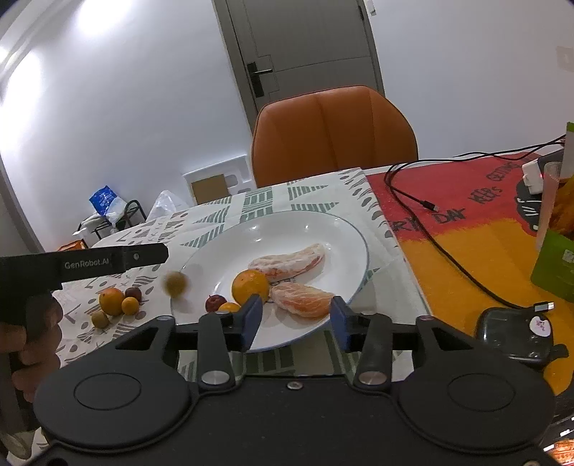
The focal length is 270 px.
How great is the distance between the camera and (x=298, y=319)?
0.763 ft

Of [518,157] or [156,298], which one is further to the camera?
[518,157]

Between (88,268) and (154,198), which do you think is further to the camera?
(154,198)

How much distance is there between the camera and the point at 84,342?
0.269m

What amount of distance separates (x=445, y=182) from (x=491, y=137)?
1.691 feet

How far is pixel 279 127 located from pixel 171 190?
1.374 meters

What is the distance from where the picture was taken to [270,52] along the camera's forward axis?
134.8cm

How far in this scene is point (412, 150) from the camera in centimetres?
69.4

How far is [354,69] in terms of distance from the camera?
1409 mm

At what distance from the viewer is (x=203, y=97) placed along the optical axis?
1.476 m

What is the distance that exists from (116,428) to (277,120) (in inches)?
30.32

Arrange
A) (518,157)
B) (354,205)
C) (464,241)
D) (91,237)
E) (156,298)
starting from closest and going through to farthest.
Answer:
1. (464,241)
2. (156,298)
3. (354,205)
4. (518,157)
5. (91,237)

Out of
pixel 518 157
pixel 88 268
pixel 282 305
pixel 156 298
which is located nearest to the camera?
pixel 88 268

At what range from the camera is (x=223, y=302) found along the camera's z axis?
0.259 m

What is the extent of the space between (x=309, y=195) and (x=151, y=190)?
1.740m

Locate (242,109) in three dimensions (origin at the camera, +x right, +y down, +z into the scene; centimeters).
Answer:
(-33.1, -80.6, 153.5)

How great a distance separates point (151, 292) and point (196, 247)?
0.102 m

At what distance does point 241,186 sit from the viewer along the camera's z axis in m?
1.778

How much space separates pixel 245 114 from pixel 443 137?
46.10 inches

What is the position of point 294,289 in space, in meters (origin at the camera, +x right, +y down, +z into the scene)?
(0.000, 0.049, 0.245)

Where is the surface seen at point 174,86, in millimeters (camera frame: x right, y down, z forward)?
(-783, -975, 1412)

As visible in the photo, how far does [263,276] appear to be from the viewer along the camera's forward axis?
10.15 inches

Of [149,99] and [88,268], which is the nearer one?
[88,268]
